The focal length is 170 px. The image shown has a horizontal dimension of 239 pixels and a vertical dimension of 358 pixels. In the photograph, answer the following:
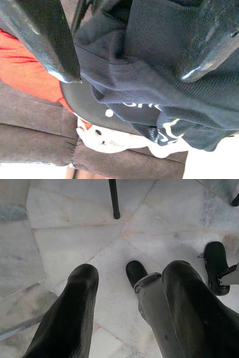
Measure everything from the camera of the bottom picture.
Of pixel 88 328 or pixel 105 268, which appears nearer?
pixel 88 328

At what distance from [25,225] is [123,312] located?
50.1 centimetres

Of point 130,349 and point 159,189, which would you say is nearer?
point 159,189

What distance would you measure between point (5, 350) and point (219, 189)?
1022 millimetres

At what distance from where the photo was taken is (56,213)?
62.0 centimetres

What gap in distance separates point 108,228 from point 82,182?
19.9 cm

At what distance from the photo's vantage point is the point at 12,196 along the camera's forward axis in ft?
2.027

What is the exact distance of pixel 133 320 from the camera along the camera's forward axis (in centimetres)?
63.9

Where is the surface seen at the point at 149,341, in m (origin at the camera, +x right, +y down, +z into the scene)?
(0.117, 0.281, 0.647)

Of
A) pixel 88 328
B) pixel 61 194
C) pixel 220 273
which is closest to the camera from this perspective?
pixel 88 328

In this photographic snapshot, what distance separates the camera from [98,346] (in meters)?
0.665

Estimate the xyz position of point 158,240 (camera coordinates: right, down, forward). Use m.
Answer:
(0.144, -0.105, 0.615)

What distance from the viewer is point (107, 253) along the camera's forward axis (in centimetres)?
62.7

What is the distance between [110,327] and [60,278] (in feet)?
0.888

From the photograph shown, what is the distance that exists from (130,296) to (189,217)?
362 mm

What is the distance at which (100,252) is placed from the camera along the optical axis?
62.7 centimetres

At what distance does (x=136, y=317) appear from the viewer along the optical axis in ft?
2.091

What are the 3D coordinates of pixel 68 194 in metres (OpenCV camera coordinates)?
(-0.191, -0.277, 0.610)

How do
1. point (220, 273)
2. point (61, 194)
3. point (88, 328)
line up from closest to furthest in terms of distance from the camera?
point (88, 328), point (220, 273), point (61, 194)

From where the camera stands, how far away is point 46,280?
652 millimetres

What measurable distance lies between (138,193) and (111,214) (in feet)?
0.411

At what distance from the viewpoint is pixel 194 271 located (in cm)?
8.9

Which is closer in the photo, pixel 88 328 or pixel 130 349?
pixel 88 328
